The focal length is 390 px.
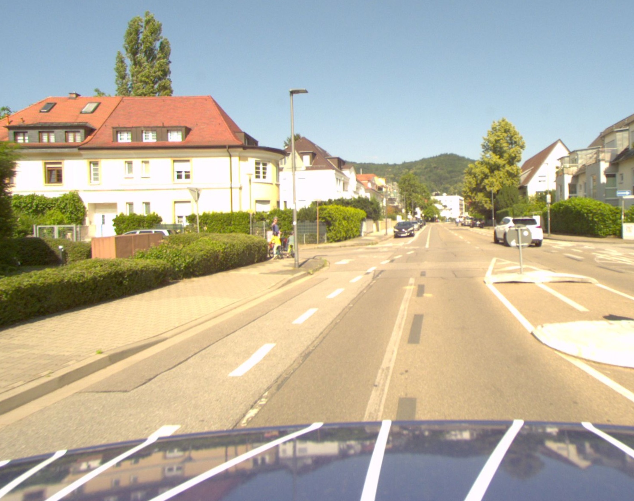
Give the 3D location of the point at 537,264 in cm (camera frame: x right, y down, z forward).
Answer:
(670, 45, 1081)

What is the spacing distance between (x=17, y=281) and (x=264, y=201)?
24710 mm

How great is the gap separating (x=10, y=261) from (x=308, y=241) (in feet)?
59.8

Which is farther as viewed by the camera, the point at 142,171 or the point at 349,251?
the point at 142,171

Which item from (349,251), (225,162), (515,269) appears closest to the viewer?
(515,269)

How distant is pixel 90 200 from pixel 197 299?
27.4m

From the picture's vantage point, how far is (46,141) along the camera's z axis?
33534 millimetres

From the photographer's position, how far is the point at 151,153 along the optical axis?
1232 inches

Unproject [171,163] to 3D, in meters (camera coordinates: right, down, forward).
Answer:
(-10.43, -6.55, 31.26)

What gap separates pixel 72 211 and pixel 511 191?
187 ft

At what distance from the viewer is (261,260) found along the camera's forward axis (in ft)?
49.2

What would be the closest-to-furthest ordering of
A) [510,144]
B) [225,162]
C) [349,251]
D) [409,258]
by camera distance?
[409,258] → [349,251] → [225,162] → [510,144]

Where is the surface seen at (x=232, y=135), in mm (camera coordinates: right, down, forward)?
(-6118, -8904, 31307)

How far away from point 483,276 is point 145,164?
28869 mm

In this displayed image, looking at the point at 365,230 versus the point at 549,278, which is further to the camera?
the point at 365,230

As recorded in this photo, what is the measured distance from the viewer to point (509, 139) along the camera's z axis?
211ft

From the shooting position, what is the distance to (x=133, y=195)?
31.9m

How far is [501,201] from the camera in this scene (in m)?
60.7

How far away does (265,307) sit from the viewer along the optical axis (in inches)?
332

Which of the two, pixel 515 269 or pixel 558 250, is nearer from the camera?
pixel 515 269

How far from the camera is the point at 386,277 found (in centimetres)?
1022

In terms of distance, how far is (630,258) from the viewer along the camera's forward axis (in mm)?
11607

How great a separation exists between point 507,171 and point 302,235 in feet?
167
